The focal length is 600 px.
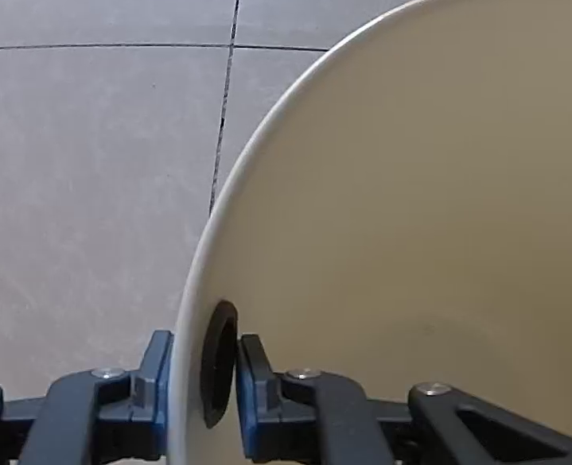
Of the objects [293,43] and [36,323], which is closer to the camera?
[36,323]

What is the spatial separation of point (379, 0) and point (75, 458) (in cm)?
48.1

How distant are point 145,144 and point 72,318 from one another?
0.137 metres

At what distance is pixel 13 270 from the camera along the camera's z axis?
37.8cm

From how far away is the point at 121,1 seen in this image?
47.4 centimetres

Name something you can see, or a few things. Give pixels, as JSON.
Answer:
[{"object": "cream bin", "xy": [531, 229]}]

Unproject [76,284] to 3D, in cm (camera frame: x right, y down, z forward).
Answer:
(-13.8, 3.6, 37.6)

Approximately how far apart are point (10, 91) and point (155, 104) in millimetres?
126

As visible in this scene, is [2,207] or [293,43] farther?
[293,43]

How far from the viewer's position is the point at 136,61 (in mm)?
447

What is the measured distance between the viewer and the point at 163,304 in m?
0.372

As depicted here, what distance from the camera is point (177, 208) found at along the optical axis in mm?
399

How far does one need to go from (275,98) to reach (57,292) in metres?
0.212

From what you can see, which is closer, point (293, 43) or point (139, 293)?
point (139, 293)

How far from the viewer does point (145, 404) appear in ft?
0.320

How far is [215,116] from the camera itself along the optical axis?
16.87 inches

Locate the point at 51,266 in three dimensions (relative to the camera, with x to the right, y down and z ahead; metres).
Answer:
(-0.159, 0.024, 0.380)

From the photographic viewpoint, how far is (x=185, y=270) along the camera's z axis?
382 mm
